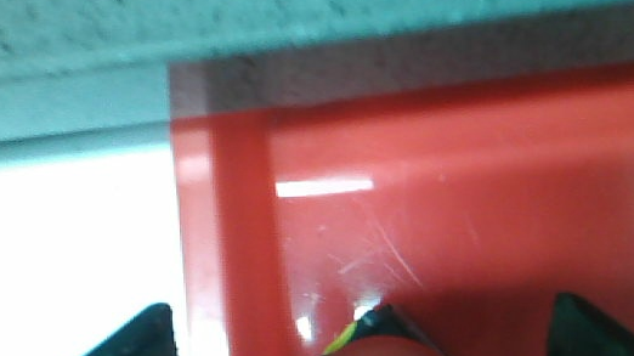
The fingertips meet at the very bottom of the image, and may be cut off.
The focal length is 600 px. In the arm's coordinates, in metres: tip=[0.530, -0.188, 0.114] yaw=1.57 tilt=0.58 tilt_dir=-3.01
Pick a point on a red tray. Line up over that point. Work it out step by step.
Red tray: at (459, 204)
Spot straight below the gripper: (379, 343)
Error right in the picture ≈ 0.023 m
Error up in the picture ≈ 0.042 m
Picture right, in the arm's axes = (cos(yaw), sin(yaw)) = (cos(1.57), sin(1.57)) = (0.001, 1.000)
Picture up, in the arm's axes = (-sin(yaw), cos(yaw)) = (-1.000, 0.001)
Move = error right * picture right + error up * picture up = 0.023 * (0.001, 1.000) + 0.042 * (-1.000, 0.001) = (-0.042, 0.023) m
Goal = tip + move = (0.530, -0.188) + (-0.042, 0.023) = (0.488, -0.165) m
Length of the move = sqrt((-0.042)^2 + 0.023^2) = 0.048 m
Lined up already (within 0.02 m)? 0.048 >= 0.02, so no
